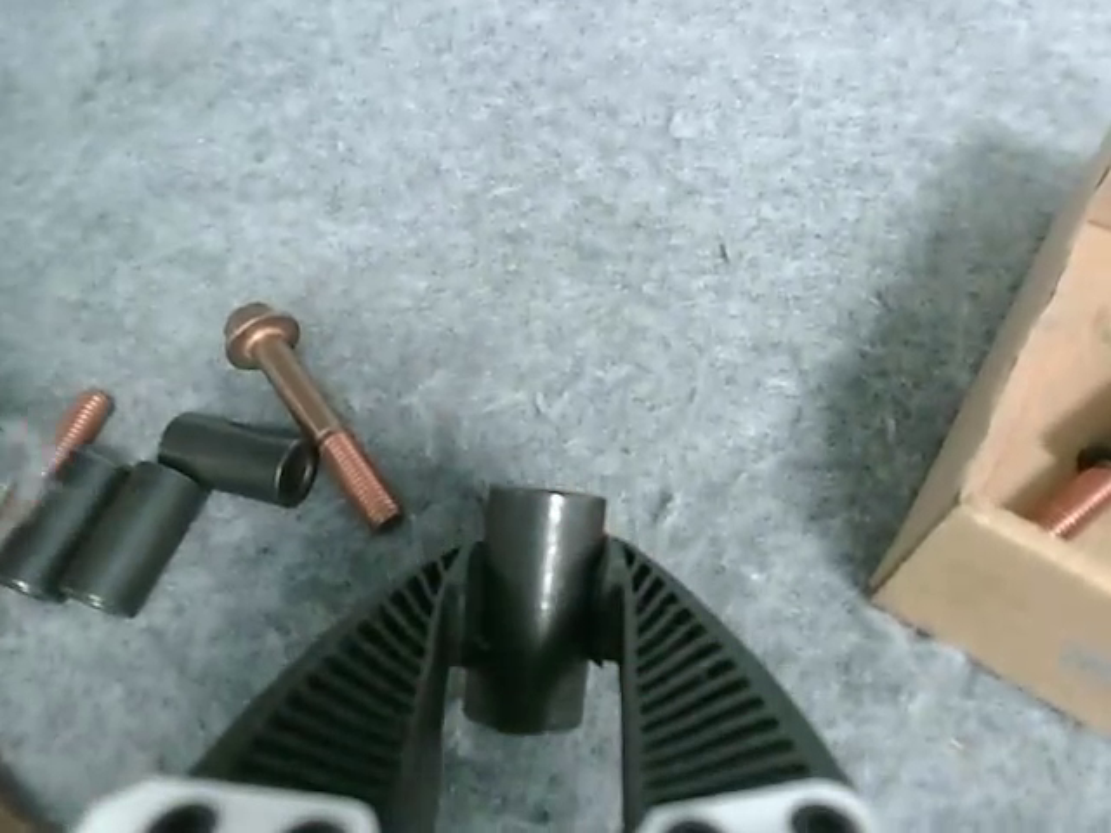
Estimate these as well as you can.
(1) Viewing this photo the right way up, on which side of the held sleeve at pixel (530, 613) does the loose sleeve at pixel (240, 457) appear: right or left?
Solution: left
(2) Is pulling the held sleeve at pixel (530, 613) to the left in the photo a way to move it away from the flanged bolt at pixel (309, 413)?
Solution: no
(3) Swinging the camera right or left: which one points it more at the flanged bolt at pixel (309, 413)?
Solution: left
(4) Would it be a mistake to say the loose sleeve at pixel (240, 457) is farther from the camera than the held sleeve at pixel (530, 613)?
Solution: no
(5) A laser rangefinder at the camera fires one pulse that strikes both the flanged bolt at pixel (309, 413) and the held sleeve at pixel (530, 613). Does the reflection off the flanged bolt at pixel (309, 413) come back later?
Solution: yes
